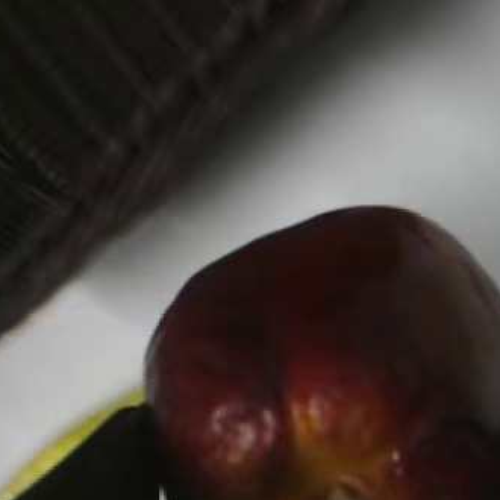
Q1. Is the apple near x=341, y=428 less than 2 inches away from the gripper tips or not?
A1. yes

